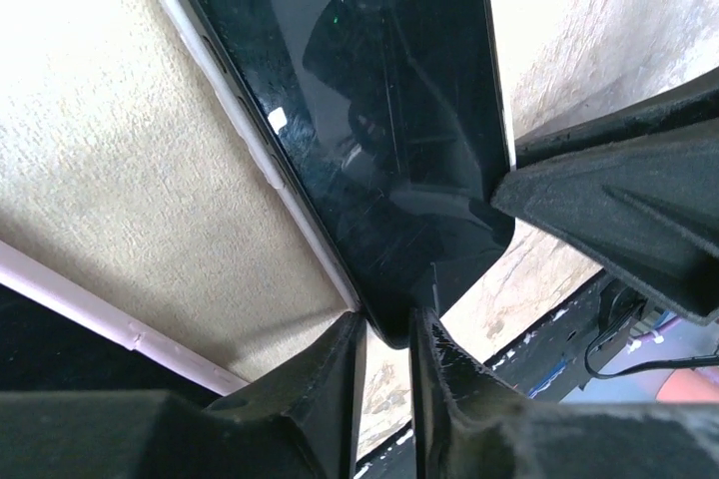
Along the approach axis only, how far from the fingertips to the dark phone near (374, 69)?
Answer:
The forward offset of the dark phone near (374, 69) from the gripper's fingertips along the tool axis is 20 mm.
